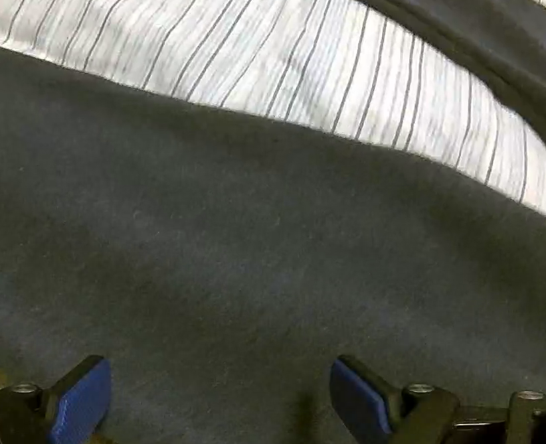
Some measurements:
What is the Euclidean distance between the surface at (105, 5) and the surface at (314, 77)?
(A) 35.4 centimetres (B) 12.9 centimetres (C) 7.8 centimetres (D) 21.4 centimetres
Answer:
(B) 12.9 centimetres
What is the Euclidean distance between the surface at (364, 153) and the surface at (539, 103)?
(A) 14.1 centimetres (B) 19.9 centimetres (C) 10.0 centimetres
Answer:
(A) 14.1 centimetres
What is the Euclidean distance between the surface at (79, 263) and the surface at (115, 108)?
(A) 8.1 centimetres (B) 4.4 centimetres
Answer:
(A) 8.1 centimetres
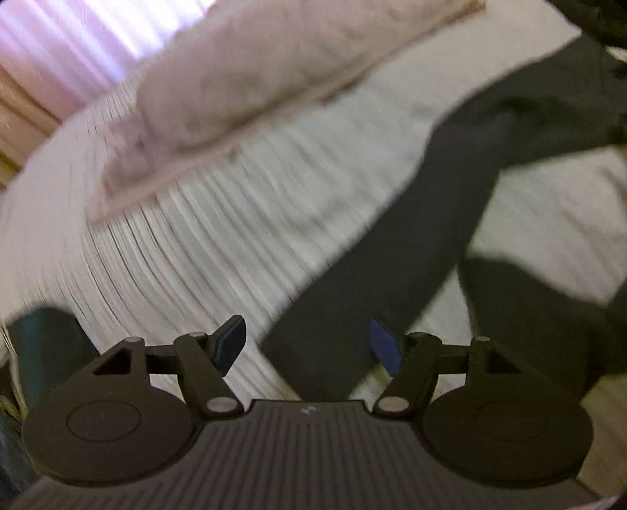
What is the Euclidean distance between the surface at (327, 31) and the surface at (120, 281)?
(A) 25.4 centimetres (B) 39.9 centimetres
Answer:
(B) 39.9 centimetres
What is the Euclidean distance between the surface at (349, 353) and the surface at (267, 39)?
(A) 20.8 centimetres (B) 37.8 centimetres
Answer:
(B) 37.8 centimetres
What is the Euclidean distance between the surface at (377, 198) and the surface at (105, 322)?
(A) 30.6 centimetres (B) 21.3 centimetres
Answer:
(A) 30.6 centimetres
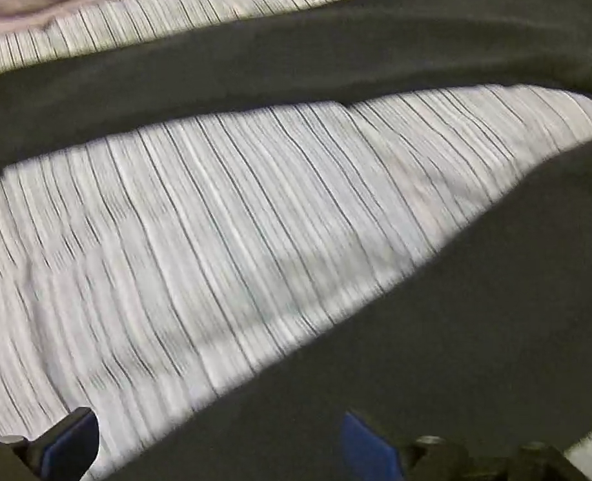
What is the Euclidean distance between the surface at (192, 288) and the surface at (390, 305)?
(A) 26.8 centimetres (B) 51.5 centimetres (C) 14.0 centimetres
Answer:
(C) 14.0 centimetres
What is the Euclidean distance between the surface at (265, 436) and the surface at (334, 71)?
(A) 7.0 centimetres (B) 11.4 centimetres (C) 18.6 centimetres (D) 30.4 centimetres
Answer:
(D) 30.4 centimetres
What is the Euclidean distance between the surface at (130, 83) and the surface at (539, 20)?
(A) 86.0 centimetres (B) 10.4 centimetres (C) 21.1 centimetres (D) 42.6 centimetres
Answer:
(D) 42.6 centimetres
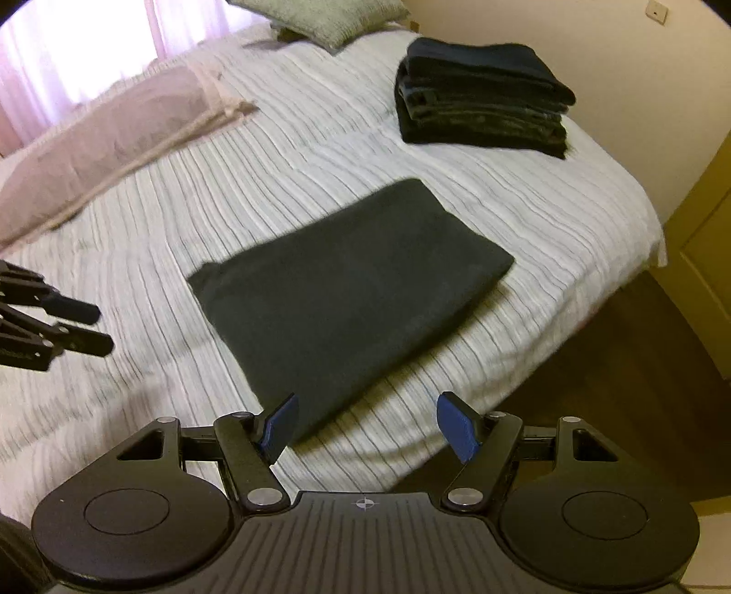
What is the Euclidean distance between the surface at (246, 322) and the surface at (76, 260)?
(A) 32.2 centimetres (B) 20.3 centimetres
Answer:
(A) 32.2 centimetres
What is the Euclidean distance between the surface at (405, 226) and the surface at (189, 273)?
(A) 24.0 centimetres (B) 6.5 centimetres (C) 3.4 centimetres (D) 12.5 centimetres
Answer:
(A) 24.0 centimetres
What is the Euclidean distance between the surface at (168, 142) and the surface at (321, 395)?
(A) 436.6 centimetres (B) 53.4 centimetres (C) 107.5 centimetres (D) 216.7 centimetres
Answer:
(B) 53.4 centimetres
